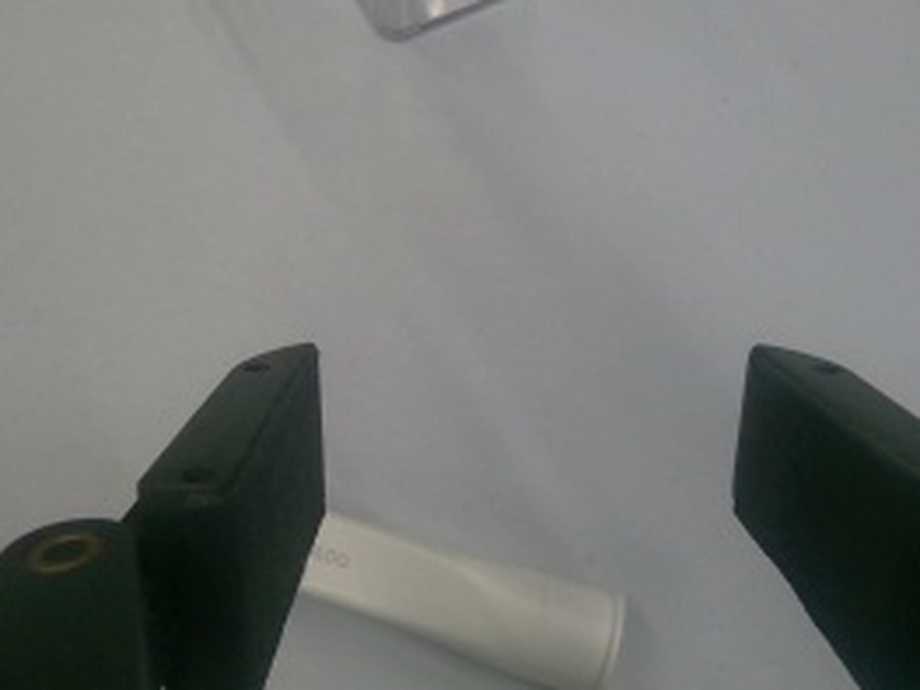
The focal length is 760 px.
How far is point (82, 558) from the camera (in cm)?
6.5
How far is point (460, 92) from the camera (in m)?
0.234
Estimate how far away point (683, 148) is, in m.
0.234
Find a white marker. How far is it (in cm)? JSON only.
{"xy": [460, 604], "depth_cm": 16.7}
